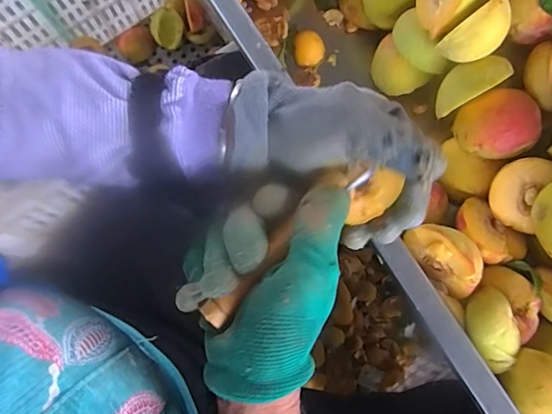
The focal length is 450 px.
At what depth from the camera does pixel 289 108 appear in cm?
27.0

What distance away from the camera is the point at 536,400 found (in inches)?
12.46

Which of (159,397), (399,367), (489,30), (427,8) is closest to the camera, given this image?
(159,397)

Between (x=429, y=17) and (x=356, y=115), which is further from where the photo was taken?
(x=429, y=17)

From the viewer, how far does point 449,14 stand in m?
0.331

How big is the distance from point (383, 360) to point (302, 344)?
0.415 meters

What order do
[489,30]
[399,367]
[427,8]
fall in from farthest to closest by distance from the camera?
[399,367]
[427,8]
[489,30]

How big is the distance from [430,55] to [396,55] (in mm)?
37

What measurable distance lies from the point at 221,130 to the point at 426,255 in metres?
0.200

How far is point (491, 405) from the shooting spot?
1.057 ft

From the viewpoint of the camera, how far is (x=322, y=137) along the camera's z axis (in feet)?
0.852

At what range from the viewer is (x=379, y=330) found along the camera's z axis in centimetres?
63.0

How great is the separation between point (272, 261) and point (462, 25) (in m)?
0.227

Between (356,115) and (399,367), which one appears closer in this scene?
(356,115)

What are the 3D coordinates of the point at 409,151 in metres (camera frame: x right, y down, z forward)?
(0.075, -0.031, 0.249)

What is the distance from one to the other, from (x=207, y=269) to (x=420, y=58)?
10.23 inches

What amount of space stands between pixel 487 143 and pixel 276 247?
0.215 metres

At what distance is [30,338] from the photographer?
9.57 inches

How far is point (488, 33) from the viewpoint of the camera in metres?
0.325

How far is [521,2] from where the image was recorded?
350mm

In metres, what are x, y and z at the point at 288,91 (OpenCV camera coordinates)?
(0.008, -0.072, 0.278)

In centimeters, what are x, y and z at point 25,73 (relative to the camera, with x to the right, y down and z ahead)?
(-14.2, -7.6, 26.6)

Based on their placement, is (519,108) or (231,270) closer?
(231,270)
